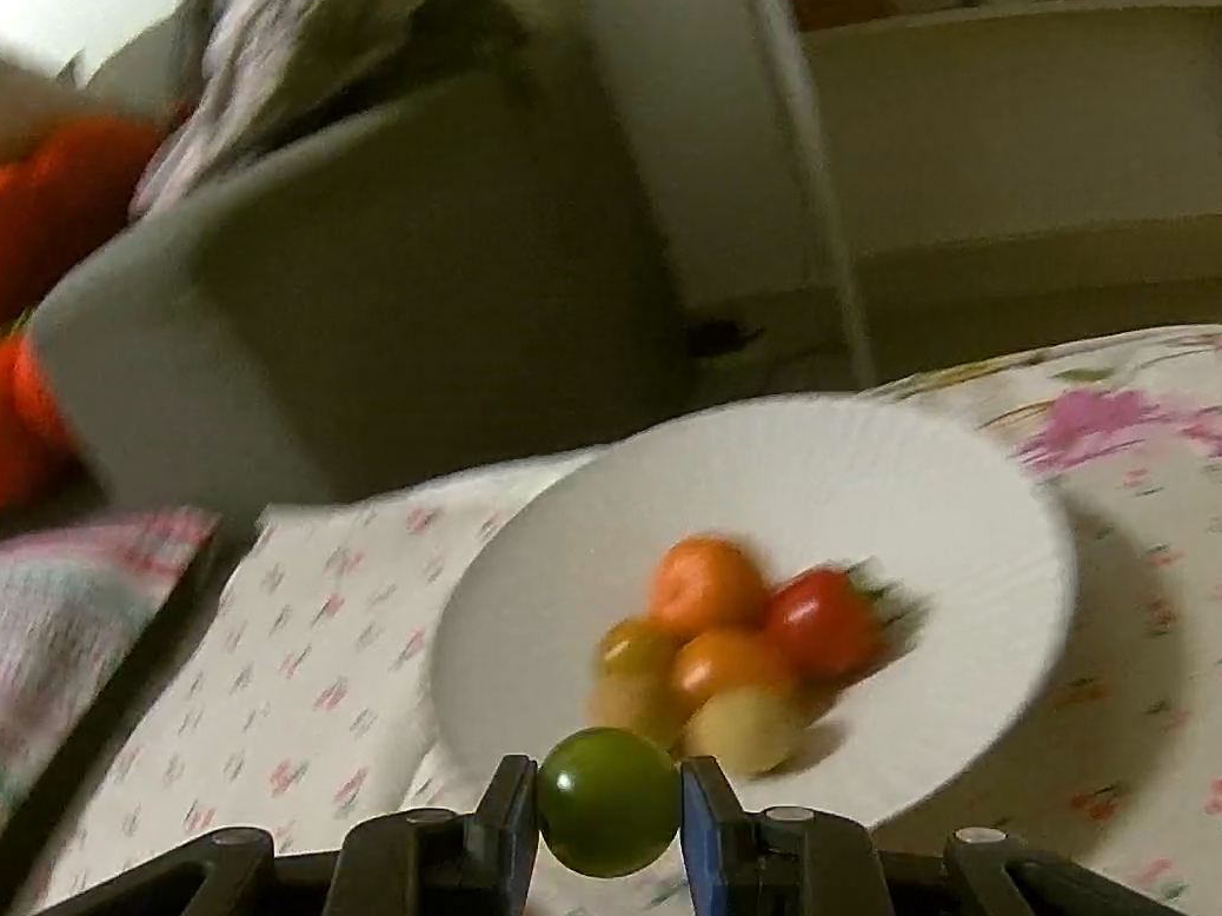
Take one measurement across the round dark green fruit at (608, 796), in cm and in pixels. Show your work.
True size ≈ 2.5 cm
Edge pixels: (608, 728), (608, 878)
Apparent size = 878 - 728 = 150 px
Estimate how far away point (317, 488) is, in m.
0.471
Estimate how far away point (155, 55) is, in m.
0.926
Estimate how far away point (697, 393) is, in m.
1.168
